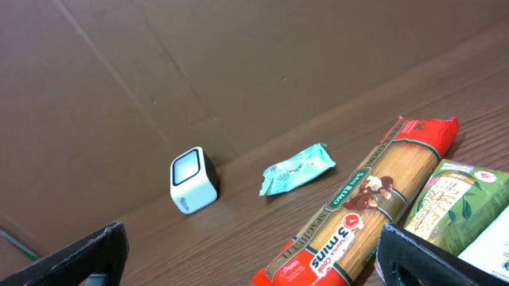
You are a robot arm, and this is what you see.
Applying a synthetic depth-of-field filter focused right near the lens, which would lose more detail, the packet at (287, 175) or the pasta pack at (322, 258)? the packet
Which of the packet at (287, 175) or the pasta pack leaves more empty space between itself and the bottom of the image? the packet
Does the pasta pack miss out on being the less distant of it and the packet at (287, 175) from the lens? no
Cropping away the upper part of the picture bit by bit, which of the pasta pack or the packet at (287, 175) is the last to remain? the pasta pack
